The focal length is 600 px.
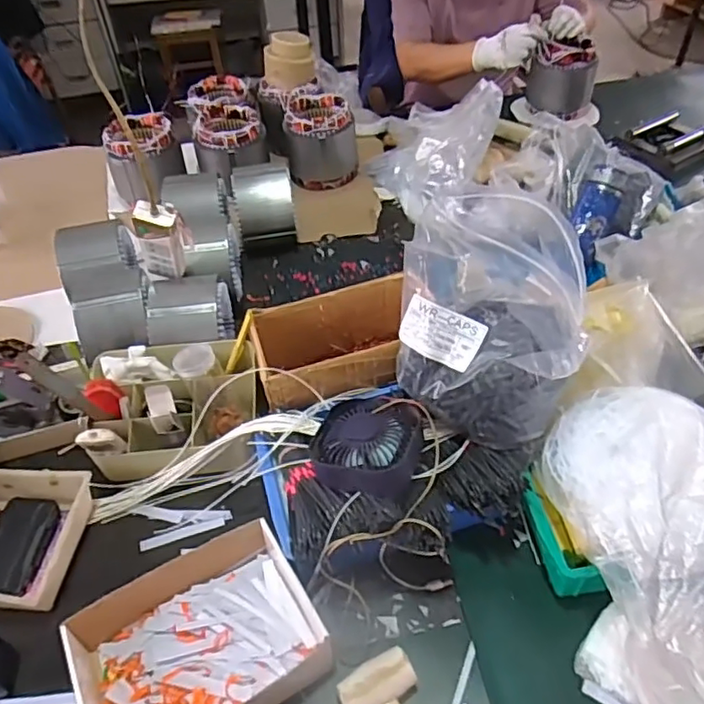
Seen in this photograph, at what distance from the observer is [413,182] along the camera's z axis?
1271 millimetres

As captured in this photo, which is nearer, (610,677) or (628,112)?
(610,677)

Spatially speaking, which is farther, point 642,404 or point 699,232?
point 699,232

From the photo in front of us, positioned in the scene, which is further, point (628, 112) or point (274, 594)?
point (628, 112)

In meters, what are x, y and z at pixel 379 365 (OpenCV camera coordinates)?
(0.038, 0.018, 0.833)

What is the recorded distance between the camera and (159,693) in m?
0.642

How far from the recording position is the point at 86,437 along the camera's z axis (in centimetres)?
74.6

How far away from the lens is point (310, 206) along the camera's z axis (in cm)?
134.8

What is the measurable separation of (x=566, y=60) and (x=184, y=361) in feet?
4.051

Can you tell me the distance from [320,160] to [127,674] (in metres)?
1.047

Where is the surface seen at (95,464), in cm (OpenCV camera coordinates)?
(-35.2, 15.4, 82.2)

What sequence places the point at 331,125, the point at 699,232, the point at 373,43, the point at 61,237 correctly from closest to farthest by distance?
the point at 699,232 → the point at 61,237 → the point at 331,125 → the point at 373,43

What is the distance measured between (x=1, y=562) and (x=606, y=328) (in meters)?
0.828

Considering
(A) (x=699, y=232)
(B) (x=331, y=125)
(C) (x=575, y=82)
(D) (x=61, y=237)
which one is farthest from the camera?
(C) (x=575, y=82)

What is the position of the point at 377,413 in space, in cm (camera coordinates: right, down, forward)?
(3.2, 7.6, 73.9)

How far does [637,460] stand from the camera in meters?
0.607

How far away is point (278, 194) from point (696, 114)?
127.8 centimetres

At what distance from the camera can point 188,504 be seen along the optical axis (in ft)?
2.684

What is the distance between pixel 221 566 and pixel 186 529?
94 mm

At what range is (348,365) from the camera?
2.690ft

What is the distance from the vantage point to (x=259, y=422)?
79.3 cm

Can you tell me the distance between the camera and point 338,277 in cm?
115.7

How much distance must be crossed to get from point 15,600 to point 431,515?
1.647 ft
